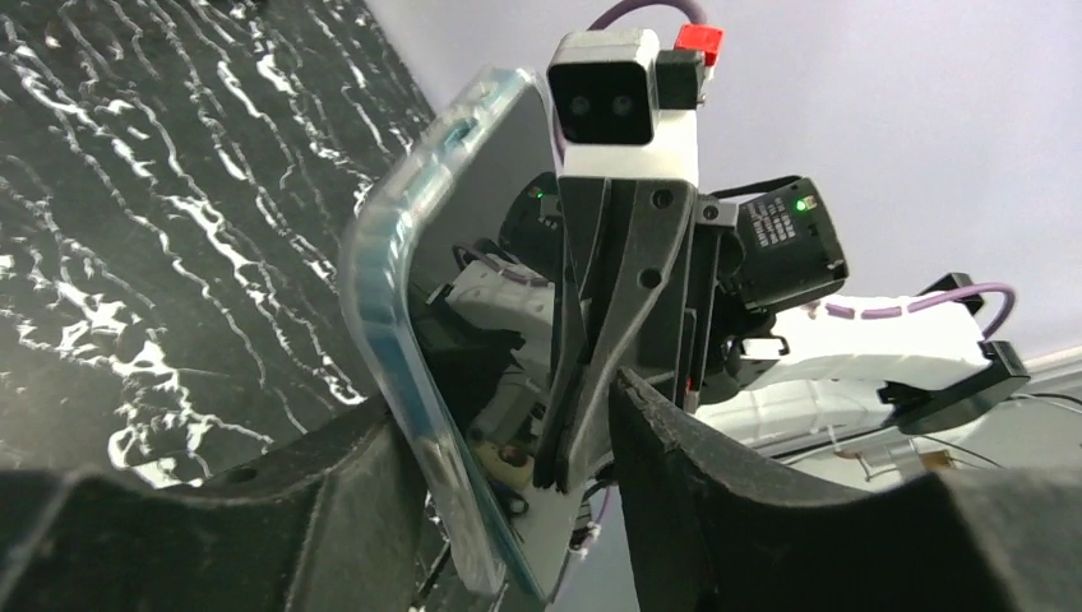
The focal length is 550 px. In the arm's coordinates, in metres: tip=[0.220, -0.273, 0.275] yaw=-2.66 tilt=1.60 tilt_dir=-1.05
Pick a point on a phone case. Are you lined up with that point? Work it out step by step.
Phone case: at (403, 203)
Where the gripper would land, going straight down: (107, 566)
Offset right in the image ~ -0.066 m, after correcting for the viewing angle (in raw pixels, the point is right of the landing spot)
Offset up in the image ~ -0.018 m, after correcting for the viewing angle (in raw pixels, the point is above the landing spot)
Image right, in the arm's axes = (cos(yaw), sin(yaw)) = (cos(-2.66), sin(-2.66)) = (-0.886, -0.463)
Image up, in the arm's axes = (-sin(yaw), cos(yaw)) = (0.463, -0.886)
Move = offset right * image right + offset up * image up = -0.066 * (-0.886, -0.463) + (-0.018) * (0.463, -0.886) = (0.050, 0.047) m
Target = tip + move = (0.220, -0.273) + (0.050, 0.047) = (0.270, -0.226) m
Length of the move = sqrt(0.050**2 + 0.047**2) = 0.069 m
Lined up (within 0.02 m)? 0.069 >= 0.02, so no
